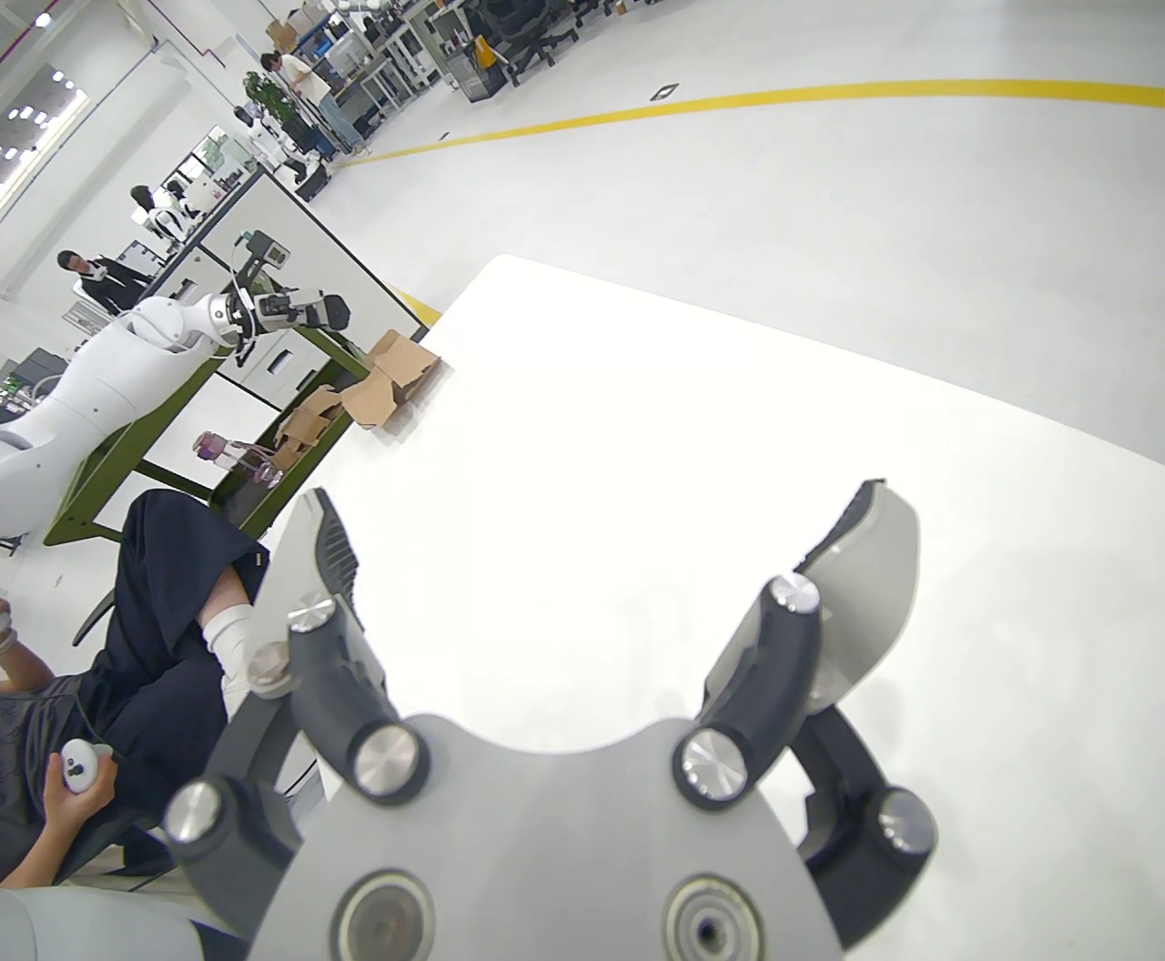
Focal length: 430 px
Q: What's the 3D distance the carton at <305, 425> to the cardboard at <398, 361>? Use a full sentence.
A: A straight line from the carton at <305, 425> to the cardboard at <398, 361> would be 54.9 cm long.
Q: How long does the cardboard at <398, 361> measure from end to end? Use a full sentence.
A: The physical length of the cardboard at <398, 361> comes to roughly 14.3 cm.
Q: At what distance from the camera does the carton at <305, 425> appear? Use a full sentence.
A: The carton at <305, 425> has a depth from the camera of 103.2 cm.
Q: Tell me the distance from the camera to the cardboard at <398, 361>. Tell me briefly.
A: The scene depth at the cardboard at <398, 361> is 64.3 cm.
